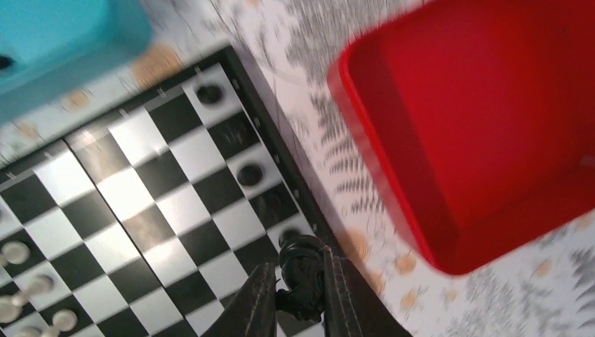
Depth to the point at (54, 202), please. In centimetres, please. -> 22.8 cm.
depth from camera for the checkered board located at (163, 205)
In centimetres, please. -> 23.4 cm.
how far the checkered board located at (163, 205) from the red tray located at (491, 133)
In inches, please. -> 11.0 in.
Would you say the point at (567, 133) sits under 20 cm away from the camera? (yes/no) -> No.
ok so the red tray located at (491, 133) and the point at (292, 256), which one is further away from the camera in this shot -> The red tray located at (491, 133).
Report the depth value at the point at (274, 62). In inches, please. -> 9.4 in.
